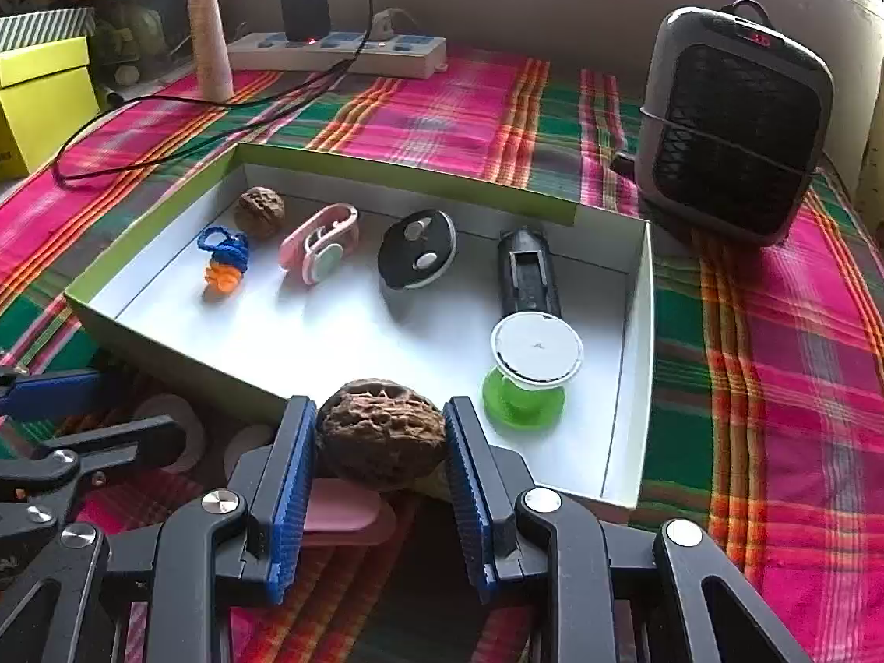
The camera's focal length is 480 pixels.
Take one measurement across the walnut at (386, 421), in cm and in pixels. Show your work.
Real size ≈ 2.5 cm
Edges: (364, 485), (400, 385)
Size in pixels = √((400 − 364)² + (485 − 385)²) = 106 px
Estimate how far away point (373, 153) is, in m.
0.33
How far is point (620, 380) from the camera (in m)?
0.18
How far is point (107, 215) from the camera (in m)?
0.30
